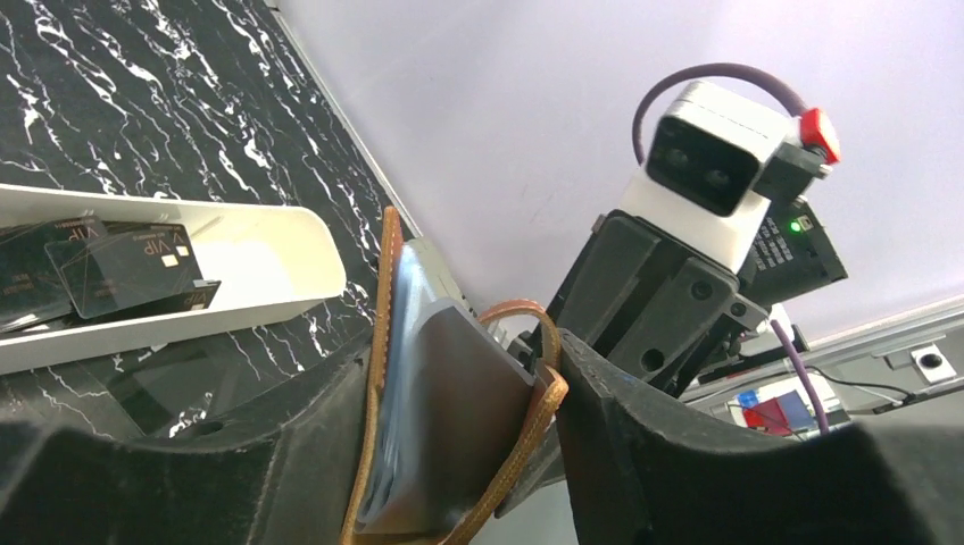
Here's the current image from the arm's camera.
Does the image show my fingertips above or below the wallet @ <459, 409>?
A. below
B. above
B
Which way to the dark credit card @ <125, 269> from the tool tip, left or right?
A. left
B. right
A
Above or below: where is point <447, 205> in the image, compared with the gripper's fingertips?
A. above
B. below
A
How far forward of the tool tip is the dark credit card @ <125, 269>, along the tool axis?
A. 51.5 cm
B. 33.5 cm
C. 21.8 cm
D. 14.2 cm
D
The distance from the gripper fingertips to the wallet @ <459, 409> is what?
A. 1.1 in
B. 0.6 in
A
